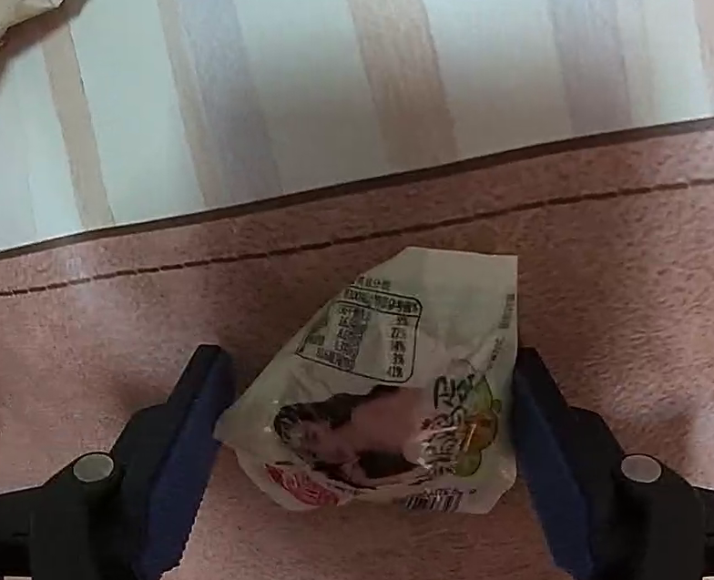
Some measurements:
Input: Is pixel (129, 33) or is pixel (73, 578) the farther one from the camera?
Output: pixel (129, 33)
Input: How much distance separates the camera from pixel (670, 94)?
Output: 0.083 m
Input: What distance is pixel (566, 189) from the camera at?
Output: 0.096 m
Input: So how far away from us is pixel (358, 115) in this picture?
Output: 0.096 m
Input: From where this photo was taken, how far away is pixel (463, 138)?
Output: 0.095 m
